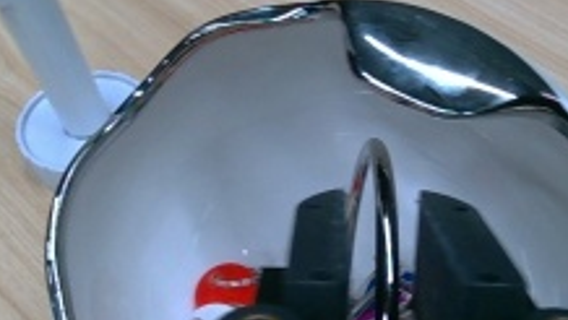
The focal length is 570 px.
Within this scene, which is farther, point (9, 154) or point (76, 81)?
point (9, 154)

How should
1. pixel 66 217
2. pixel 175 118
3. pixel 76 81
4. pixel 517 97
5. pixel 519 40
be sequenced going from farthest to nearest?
pixel 519 40 → pixel 76 81 → pixel 175 118 → pixel 66 217 → pixel 517 97

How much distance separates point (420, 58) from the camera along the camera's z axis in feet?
0.37

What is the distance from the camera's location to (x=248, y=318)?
71 millimetres

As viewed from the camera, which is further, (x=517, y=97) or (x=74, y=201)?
(x=74, y=201)

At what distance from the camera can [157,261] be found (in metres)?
0.17

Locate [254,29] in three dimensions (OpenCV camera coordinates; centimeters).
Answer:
(-0.7, -3.2, 14.5)

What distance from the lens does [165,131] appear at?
0.16 meters

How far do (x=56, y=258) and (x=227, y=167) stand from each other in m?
0.06

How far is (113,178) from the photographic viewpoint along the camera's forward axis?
0.15 m

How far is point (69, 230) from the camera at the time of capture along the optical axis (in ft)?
0.45

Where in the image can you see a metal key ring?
[366,157]

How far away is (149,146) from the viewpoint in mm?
160

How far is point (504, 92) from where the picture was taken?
4.23 inches

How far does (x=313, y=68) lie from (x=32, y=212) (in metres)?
0.15

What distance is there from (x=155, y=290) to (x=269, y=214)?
0.140 ft

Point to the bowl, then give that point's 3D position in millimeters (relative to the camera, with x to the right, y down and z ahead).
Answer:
(178, 53), at (-26, -27, 150)

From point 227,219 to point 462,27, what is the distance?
0.10m

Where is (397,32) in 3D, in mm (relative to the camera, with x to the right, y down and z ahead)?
(24, -26, 118)
